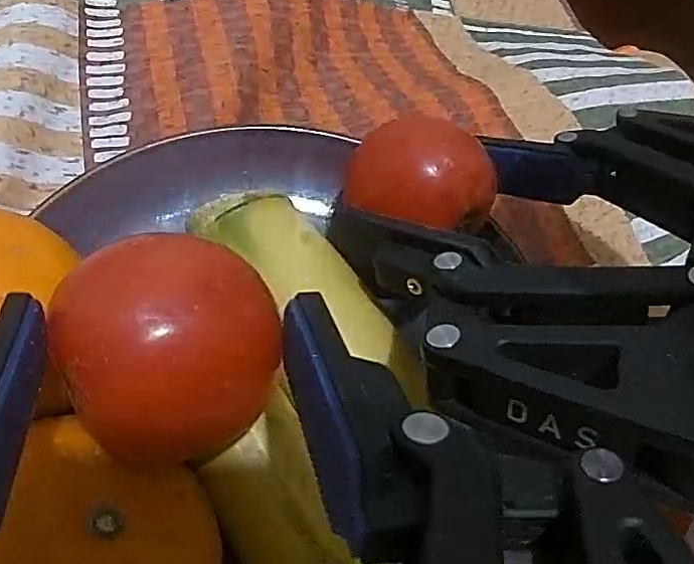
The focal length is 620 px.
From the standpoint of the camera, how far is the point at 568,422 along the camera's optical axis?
10.9 cm

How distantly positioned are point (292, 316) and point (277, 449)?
0.050 m

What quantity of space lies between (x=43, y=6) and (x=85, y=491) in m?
0.207

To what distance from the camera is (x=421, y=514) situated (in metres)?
0.076

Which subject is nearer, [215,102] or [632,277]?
[632,277]

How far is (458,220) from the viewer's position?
18.1cm

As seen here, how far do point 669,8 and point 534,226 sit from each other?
1961 mm

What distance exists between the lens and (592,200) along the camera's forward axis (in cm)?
26.3

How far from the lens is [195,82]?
23.7 cm

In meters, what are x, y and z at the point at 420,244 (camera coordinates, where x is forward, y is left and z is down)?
(0.162, -0.019, -0.009)

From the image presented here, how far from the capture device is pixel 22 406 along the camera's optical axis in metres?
0.092

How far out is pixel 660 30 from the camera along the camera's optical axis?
168.3 cm

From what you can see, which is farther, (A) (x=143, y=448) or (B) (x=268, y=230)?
(B) (x=268, y=230)

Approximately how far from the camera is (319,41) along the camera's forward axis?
0.283 meters

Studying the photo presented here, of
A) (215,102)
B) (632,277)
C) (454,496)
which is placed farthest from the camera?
(215,102)

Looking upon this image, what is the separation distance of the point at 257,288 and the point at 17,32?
175 mm

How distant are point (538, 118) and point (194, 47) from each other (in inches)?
6.42

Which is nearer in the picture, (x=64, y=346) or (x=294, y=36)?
(x=64, y=346)

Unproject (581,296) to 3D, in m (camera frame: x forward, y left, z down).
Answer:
(0.129, -0.052, 0.005)

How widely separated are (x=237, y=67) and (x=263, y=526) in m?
0.181

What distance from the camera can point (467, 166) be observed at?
0.178 meters

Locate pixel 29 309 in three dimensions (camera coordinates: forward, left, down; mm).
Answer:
(104, 57, 7)

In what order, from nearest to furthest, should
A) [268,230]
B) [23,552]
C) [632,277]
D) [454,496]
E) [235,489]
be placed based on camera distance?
[454,496], [23,552], [632,277], [235,489], [268,230]
